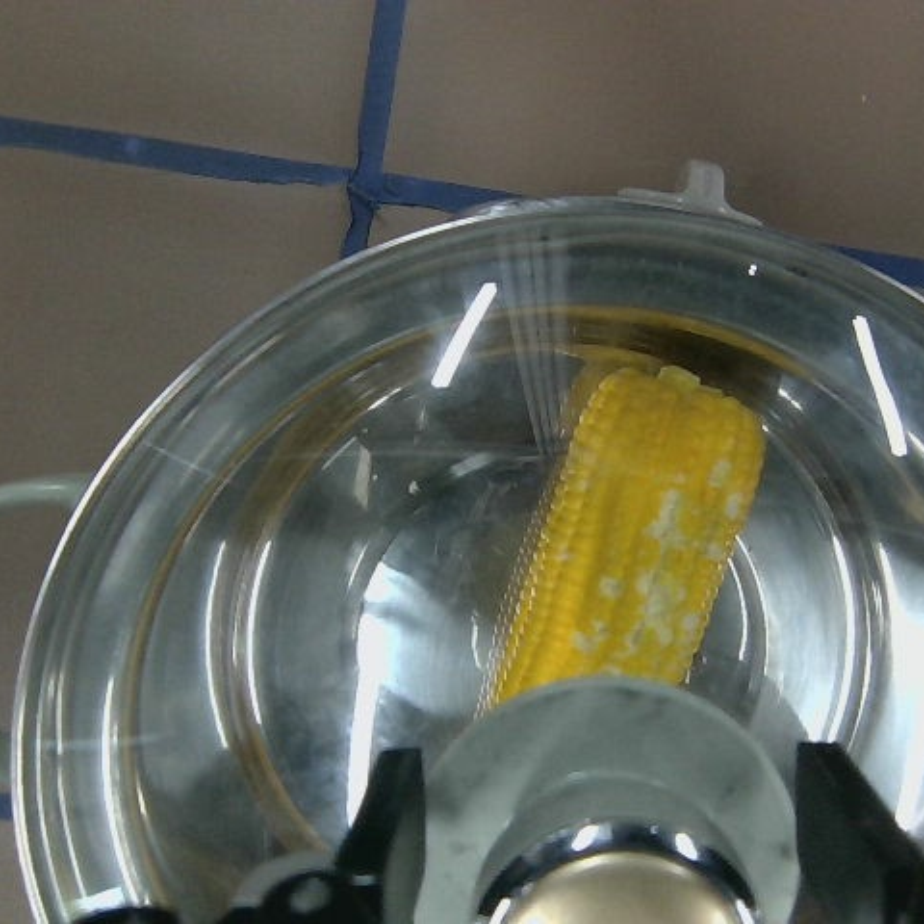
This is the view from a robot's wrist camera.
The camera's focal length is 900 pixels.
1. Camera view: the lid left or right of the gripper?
Left
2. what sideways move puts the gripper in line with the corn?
Right 15 millimeters
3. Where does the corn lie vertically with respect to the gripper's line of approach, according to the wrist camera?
Up 37 millimeters
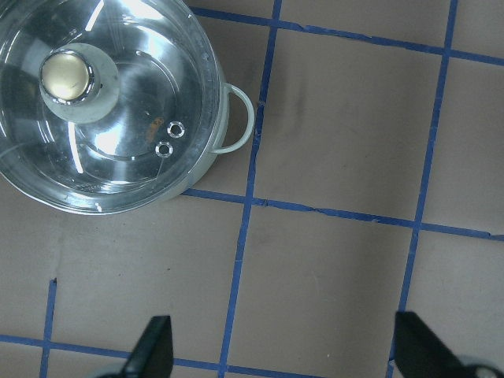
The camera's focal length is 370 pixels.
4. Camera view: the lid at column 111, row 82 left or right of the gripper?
Left
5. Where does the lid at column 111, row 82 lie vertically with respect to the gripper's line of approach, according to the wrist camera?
Up 131 millimeters
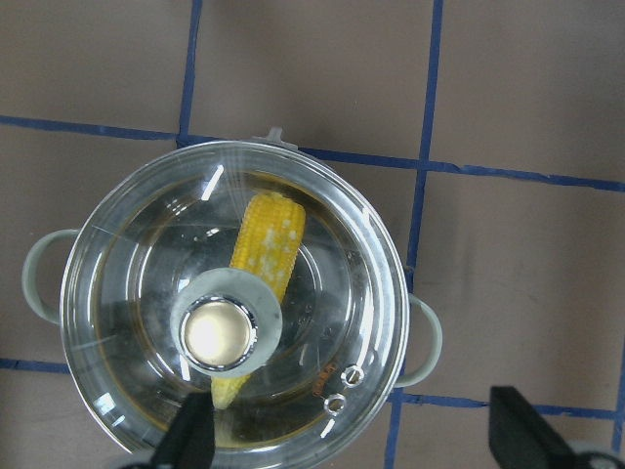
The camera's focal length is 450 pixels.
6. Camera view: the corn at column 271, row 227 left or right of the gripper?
Left
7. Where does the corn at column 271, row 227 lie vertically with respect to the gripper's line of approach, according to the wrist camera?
Up 41 millimeters
